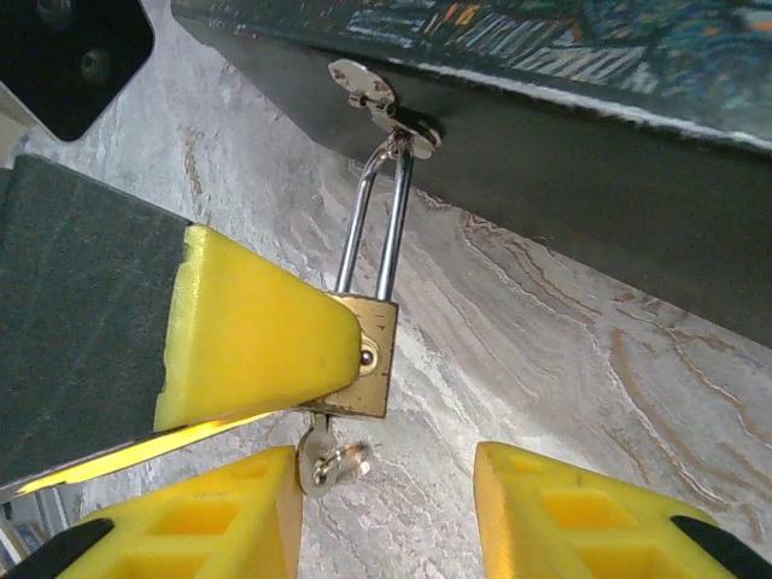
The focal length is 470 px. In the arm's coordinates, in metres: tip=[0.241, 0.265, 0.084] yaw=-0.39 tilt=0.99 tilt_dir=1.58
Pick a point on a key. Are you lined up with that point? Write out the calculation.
Key: at (326, 461)
Going straight down, the gripper lands at: (504, 481)
Offset right in the image ~ -0.013 m
Offset up in the image ~ 0.002 m
Image right, in the arm's axes = (cos(yaw), sin(yaw)) = (cos(-0.39), sin(-0.39)) = (0.925, -0.380)
Image up, in the arm's axes = (-sin(yaw), cos(yaw)) = (0.380, 0.925)
Move = offset right * image right + offset up * image up = -0.013 * (0.925, -0.380) + 0.002 * (0.380, 0.925) = (-0.011, 0.007) m
Goal = tip + move = (0.241, 0.265) + (-0.011, 0.007) = (0.230, 0.272) m
Length of the move = sqrt((-0.011)**2 + 0.007**2) = 0.013 m
Lined up (within 0.02 m)? 0.013 < 0.02, so yes
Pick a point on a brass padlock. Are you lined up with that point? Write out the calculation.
Brass padlock: at (367, 357)
Going straight down, the gripper lands at: (504, 481)
Offset right in the image ~ -0.002 m
Offset up in the image ~ 0.022 m
Image right, in the arm's axes = (cos(yaw), sin(yaw)) = (cos(-0.39), sin(-0.39)) = (0.925, -0.380)
Image up, in the arm's axes = (-sin(yaw), cos(yaw)) = (0.380, 0.925)
Move = offset right * image right + offset up * image up = -0.002 * (0.925, -0.380) + 0.022 * (0.380, 0.925) = (0.007, 0.021) m
Goal = tip + move = (0.241, 0.265) + (0.007, 0.021) = (0.248, 0.286) m
Length of the move = sqrt(0.007**2 + 0.021**2) = 0.022 m
Lined up (within 0.02 m)? 0.022 >= 0.02, so no
